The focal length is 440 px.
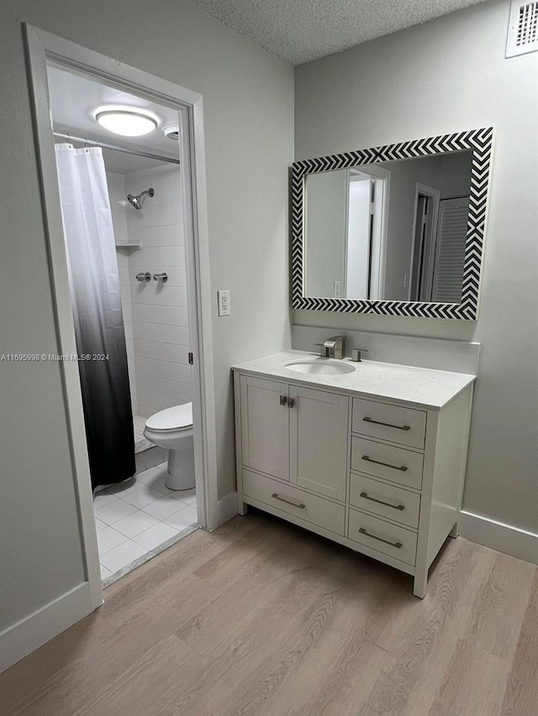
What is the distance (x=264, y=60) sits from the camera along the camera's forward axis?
6.92 feet

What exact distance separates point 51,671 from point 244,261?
1791mm

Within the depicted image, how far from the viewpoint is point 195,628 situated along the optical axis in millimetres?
1641

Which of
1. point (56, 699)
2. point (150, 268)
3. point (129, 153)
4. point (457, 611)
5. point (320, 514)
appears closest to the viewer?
point (56, 699)

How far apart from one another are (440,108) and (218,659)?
235cm

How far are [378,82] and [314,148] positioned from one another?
1.37ft

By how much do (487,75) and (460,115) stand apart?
0.52 ft

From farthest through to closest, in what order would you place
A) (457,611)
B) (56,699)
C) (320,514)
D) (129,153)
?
(129,153) → (320,514) → (457,611) → (56,699)

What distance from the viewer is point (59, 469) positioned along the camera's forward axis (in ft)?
5.04

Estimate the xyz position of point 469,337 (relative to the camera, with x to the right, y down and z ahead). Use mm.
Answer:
(904, -95, 1971)

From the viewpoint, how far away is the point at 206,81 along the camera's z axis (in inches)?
72.9

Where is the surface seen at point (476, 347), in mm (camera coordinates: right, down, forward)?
(923, -45, 1947)

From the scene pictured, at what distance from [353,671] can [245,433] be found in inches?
42.7

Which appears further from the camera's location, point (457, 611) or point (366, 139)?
point (366, 139)

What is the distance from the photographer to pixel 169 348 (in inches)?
136

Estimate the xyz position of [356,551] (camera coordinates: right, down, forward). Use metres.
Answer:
(0.40, 0.90, 2.02)

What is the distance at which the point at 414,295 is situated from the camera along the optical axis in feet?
6.73

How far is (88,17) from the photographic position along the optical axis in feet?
4.69

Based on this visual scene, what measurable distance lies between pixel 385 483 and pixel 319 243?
4.24ft

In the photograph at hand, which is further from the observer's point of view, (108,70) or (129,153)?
(129,153)

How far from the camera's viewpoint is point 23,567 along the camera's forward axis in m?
1.49

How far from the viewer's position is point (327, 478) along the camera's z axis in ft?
6.40

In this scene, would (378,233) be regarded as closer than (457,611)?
No
